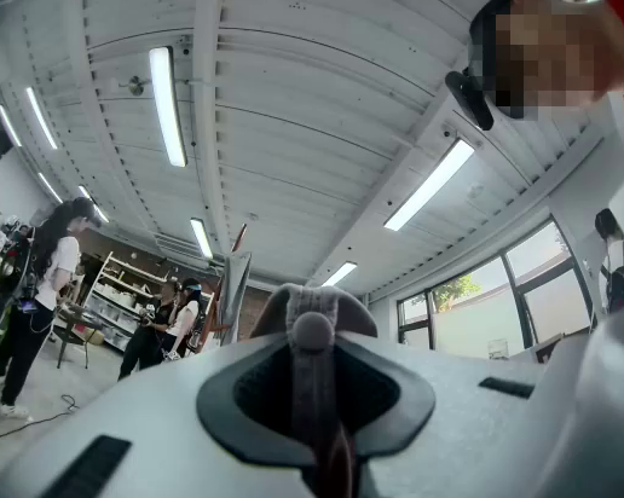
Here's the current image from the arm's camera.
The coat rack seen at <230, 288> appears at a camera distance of 0.797 metres.
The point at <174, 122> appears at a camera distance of 1.181 metres.
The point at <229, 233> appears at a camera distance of 3.265 metres.
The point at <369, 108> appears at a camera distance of 1.292 metres.
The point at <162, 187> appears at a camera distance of 2.384 metres.
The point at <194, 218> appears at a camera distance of 2.419 metres.
